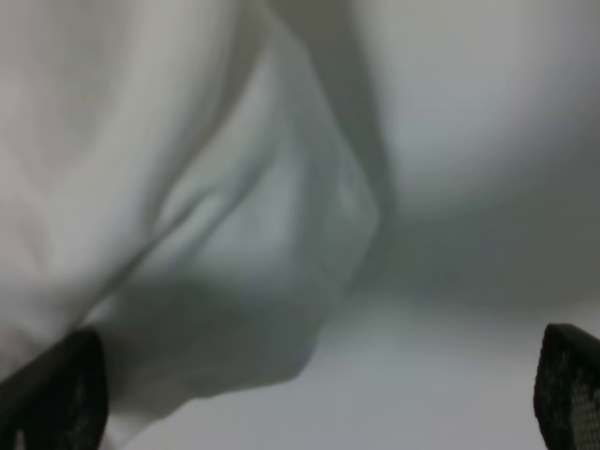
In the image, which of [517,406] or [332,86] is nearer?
[332,86]

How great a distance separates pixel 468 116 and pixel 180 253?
73 mm

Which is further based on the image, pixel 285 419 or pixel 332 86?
pixel 285 419

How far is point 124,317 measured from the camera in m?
0.119

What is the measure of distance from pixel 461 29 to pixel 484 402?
113 mm

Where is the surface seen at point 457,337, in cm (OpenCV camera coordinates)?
(4.4, 3.2, 16.4)

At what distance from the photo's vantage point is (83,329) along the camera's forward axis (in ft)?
0.381

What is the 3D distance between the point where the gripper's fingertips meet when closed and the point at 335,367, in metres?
0.044

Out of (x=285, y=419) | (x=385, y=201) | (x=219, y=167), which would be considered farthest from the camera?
(x=285, y=419)

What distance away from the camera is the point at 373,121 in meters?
0.131

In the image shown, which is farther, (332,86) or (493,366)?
(493,366)

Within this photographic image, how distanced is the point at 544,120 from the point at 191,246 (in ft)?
0.288

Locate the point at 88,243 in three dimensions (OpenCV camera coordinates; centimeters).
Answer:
(-4.0, 0.3, 10.8)

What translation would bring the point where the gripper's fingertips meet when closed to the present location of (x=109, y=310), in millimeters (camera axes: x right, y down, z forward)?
(-42, -13, -3)

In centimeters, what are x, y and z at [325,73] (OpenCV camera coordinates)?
(0.5, -3.3, 12.4)

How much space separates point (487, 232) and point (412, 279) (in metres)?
0.023

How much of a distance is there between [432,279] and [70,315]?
0.090 meters

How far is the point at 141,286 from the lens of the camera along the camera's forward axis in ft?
0.382

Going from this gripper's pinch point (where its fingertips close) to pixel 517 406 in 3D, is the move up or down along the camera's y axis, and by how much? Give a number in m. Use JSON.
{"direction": "down", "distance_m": 0.027}

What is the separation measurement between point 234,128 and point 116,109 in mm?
22

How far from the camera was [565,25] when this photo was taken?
12.8cm

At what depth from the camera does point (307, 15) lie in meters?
0.117

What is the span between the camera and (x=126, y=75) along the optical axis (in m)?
0.104

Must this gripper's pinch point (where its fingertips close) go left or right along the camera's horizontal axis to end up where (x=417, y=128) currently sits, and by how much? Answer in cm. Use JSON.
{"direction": "right", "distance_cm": 2.4}

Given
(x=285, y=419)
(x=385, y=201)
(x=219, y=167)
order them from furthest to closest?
(x=285, y=419)
(x=385, y=201)
(x=219, y=167)

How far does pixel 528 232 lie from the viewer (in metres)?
0.151

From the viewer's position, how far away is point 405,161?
0.136m
